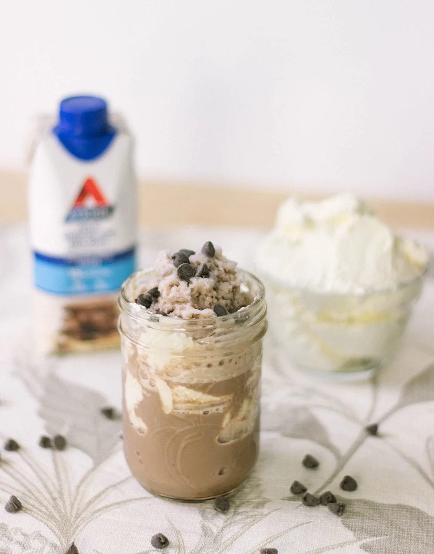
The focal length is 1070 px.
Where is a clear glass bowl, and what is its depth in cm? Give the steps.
Position in the image: (339, 326)
Edges: (270, 328), (407, 323)
Apparent span = √((407 − 270)² + (328 − 323)²) = 137 px
Real span ≈ 8.3 cm
Distance = focal length × real span / apparent span = 1070 × 8.3 / 137 = 64.8 cm
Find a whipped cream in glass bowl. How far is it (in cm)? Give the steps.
Position in the image: (337, 283)
Edges: (316, 202), (362, 375)
Apparent span = √((362 − 316)² + (375 − 202)²) = 179 px
Real span ≈ 10.9 cm
Distance = focal length × real span / apparent span = 1070 × 10.9 / 179 = 65.2 cm
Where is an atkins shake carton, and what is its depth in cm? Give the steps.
Position in the image: (80, 225)
Edges: (75, 351), (86, 96)
Apparent span = √((86 − 75)² + (351 − 96)²) = 255 px
Real span ≈ 16.3 cm
Distance = focal length × real span / apparent span = 1070 × 16.3 / 255 = 68.4 cm
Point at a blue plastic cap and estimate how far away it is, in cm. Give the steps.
Position in the image: (84, 127)
Edges: (76, 96), (93, 159)
Apparent span = √((93 − 76)² + (159 − 96)²) = 65 px
Real span ≈ 4.0 cm
Distance = focal length × real span / apparent span = 1070 × 4.0 / 65 = 65.8 cm
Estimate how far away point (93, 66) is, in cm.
83.2
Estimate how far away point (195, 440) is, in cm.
55.1
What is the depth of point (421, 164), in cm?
84.4
